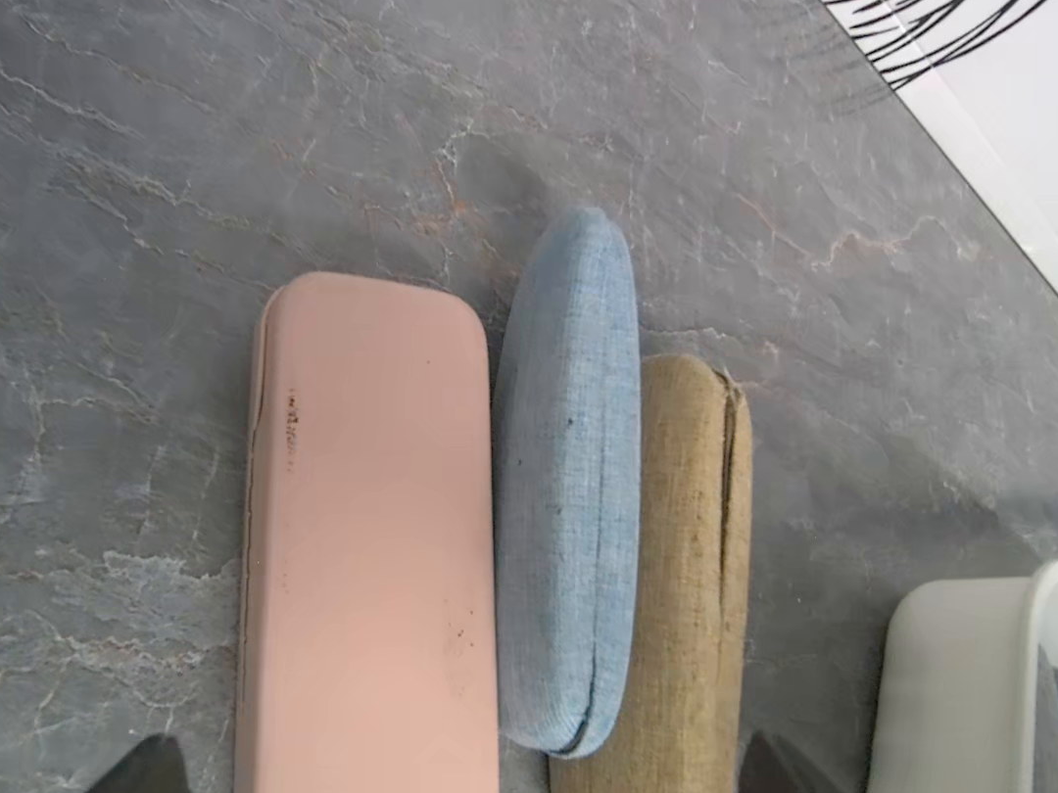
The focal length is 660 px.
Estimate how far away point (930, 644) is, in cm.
30.6
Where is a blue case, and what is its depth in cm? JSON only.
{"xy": [567, 390], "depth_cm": 19.3}
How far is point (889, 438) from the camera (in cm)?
37.5
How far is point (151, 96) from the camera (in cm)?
20.3
